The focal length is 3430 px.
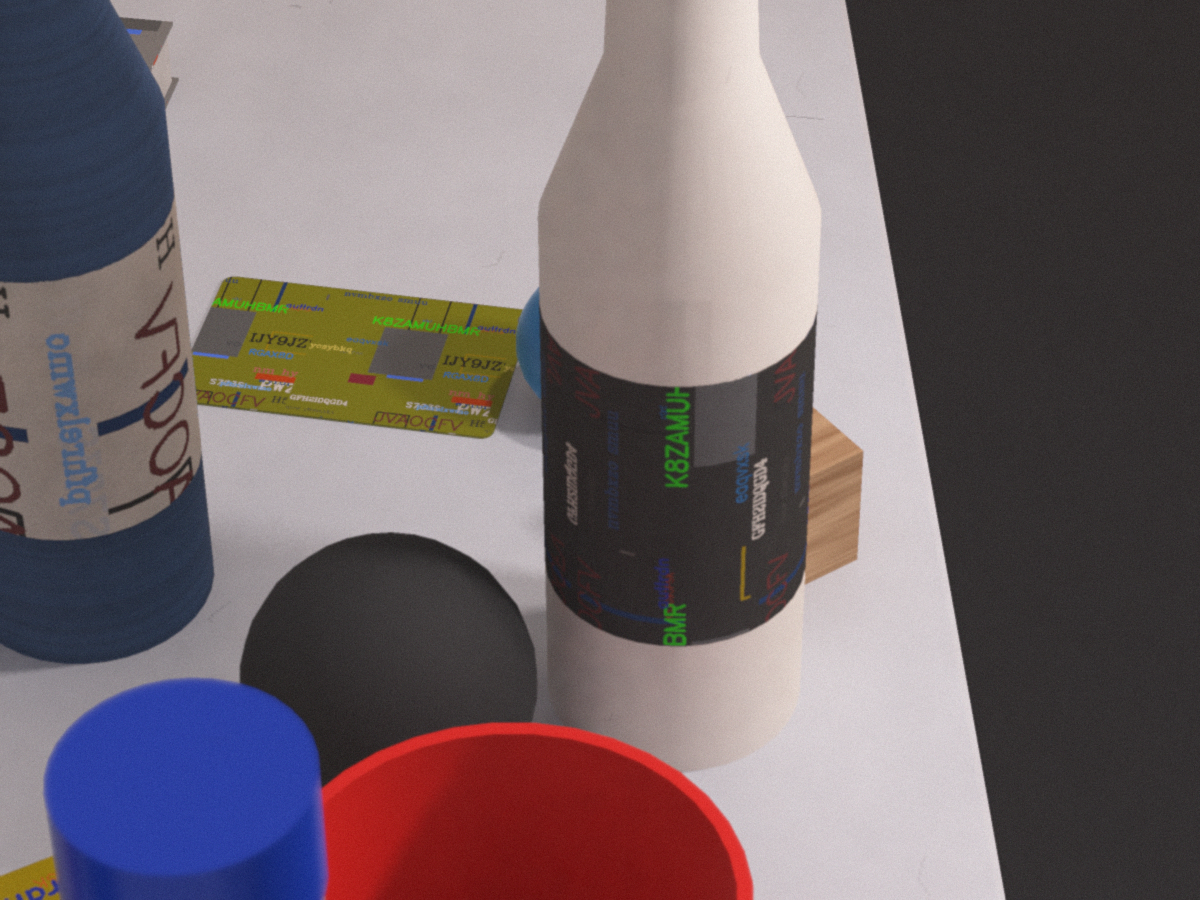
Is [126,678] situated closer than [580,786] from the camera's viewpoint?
No

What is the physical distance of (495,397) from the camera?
89.5 cm

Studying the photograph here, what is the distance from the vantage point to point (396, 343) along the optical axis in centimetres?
91.3

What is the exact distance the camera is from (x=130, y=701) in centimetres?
38.3

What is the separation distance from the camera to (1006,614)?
6.296 ft

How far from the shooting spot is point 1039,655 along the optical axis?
1894 mm

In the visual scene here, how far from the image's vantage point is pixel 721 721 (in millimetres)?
785

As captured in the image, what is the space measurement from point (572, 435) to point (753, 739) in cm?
9.8

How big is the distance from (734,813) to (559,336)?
12.7 cm

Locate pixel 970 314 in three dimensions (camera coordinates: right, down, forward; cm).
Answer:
(22.9, -8.4, 212.5)

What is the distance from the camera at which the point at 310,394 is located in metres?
0.897

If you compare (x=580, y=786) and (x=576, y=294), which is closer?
(x=580, y=786)

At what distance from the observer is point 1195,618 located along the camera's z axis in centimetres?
191.6

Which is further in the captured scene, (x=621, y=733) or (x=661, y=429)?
(x=621, y=733)

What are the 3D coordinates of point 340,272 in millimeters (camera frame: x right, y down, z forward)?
(-71, -49, 938)

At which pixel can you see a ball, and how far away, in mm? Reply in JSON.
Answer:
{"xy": [390, 646], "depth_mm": 736}

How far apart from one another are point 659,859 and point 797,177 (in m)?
0.149

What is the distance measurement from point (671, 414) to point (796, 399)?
0.031 m
